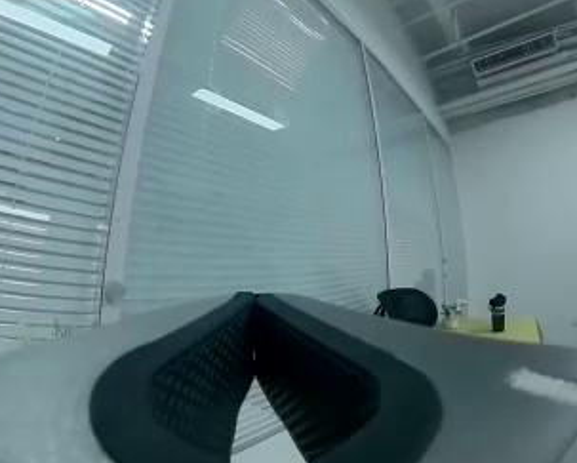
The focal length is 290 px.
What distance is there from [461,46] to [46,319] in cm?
364.7

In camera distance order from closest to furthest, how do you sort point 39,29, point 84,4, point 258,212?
1. point 39,29
2. point 84,4
3. point 258,212

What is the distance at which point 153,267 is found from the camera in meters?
0.497

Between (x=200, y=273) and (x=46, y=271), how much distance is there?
28.8 centimetres

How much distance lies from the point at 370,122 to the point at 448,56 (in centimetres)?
232.9

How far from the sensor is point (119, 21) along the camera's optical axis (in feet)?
1.380

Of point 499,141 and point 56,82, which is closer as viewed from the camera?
point 56,82

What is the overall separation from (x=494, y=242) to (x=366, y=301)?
2418mm

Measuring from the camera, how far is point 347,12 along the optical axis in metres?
1.263

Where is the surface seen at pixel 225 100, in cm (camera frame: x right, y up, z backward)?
(-15.1, 31.9, -63.8)

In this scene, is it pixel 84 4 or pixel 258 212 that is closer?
pixel 84 4

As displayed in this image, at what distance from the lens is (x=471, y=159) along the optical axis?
2897 millimetres

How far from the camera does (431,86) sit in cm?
270.7

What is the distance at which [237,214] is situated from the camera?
65.3cm

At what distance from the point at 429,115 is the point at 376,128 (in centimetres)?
140.7

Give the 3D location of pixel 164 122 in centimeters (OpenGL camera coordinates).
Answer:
(-24.9, 21.3, -51.3)

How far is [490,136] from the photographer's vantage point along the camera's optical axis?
9.130 ft

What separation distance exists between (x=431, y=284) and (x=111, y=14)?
198.6cm

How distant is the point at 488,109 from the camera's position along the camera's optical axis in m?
2.796

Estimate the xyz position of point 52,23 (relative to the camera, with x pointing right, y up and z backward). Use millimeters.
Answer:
(-425, 356, -321)

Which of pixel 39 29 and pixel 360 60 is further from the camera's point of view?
pixel 360 60

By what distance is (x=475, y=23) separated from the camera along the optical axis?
85.12 inches

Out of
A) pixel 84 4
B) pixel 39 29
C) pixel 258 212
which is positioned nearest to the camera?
pixel 39 29
